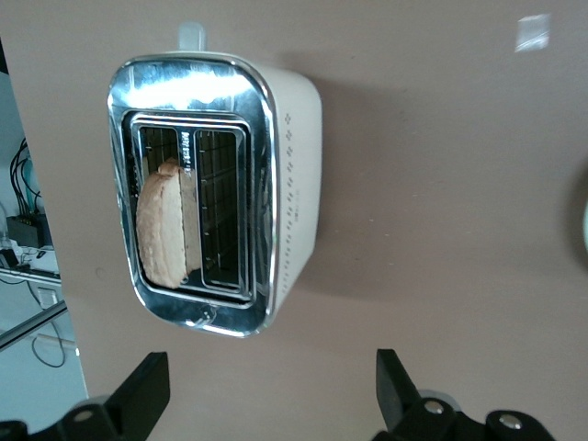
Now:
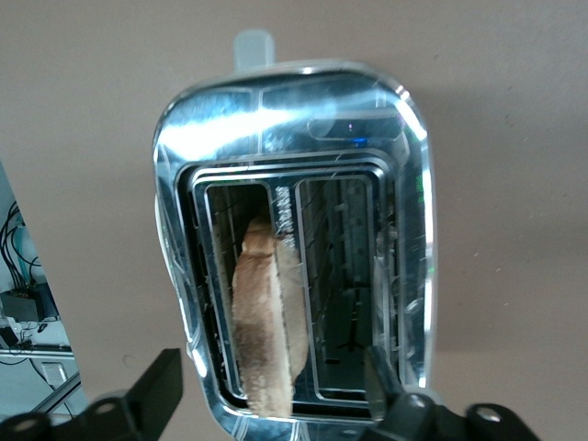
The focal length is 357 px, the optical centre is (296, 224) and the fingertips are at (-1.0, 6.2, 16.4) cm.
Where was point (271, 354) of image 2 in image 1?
[158, 235]
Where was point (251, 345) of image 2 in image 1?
[144, 226]
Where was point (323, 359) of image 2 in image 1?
[219, 265]
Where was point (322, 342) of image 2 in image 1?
[217, 252]
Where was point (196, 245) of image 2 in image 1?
[132, 167]
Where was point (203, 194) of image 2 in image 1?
[137, 131]
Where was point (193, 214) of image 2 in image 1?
[131, 144]
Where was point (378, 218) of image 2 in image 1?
[242, 160]
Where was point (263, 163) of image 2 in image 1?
[173, 115]
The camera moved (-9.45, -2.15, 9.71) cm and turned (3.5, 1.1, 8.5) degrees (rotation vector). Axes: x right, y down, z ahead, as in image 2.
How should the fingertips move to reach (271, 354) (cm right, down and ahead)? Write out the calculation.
Same point in image 1: (158, 235)
Lens distortion: small
Without the rotation = (158, 235) rotated by (-3.5, -1.1, -8.5) degrees = (154, 278)
Shift in x = 154 - 271 = -117 px
Pixels from centre = 154 - 296 = -142 px
Depth = (focal length · move right - pixels from centre · move ahead) / shift = (357 · (-9.45) - (-142) · 9.71) / (-117) = (-3373.65 - (-1378.82)) / (-117) = -1994.83 / (-117) = 17.0 cm
Right of the camera = (x - centre x) · depth / focal length = (271 - 296) · 17.0 / 357 = -1.2 cm
Down from the camera = (y - centre y) · depth / focal length = (354 - 224) · 17.0 / 357 = 6.2 cm
Offset = (right, down, depth) - fingertips = (-1.2, 6.2, 17.0) - (-1.0, 6.2, 16.4) = (-0.2, 0.0, 0.6) cm
If I closed now, would that point be between the fingertips? maybe
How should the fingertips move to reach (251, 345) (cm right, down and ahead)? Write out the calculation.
Same point in image 1: (144, 226)
Lens distortion: small
Without the rotation = (144, 226) rotated by (-3.5, -1.1, -8.5) degrees = (139, 271)
Shift in x = 139 - 251 = -112 px
Pixels from centre = 139 - 296 = -157 px
Depth = (focal length · move right - pixels from centre · move ahead) / shift = (357 · (-9.45) - (-157) · 9.71) / (-112) = (-3373.65 - (-1524.47)) / (-112) = -1849.18 / (-112) = 16.5 cm
Right of the camera = (x - centre x) · depth / focal length = (251 - 296) · 16.5 / 357 = -2.1 cm
Down from the camera = (y - centre y) · depth / focal length = (345 - 224) · 16.5 / 357 = 5.6 cm
Offset = (right, down, depth) - fingertips = (-2.1, 5.6, 16.5) - (-1.0, 6.2, 16.4) = (-1.1, -0.6, 0.1) cm
If I closed now, would that point be between the fingertips? yes
